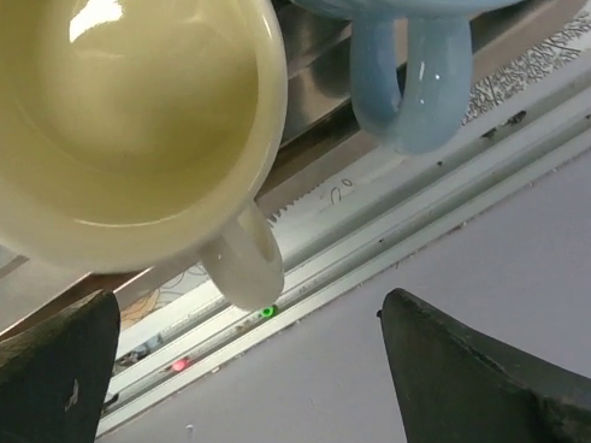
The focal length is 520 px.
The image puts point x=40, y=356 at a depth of 3.6 inches.
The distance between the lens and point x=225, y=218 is 5.3 inches.
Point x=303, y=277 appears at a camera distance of 10.7 inches.
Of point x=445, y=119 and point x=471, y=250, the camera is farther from point x=471, y=250.
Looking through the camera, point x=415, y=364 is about 4.7 inches away.
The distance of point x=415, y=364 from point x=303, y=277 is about 6.0 inches.
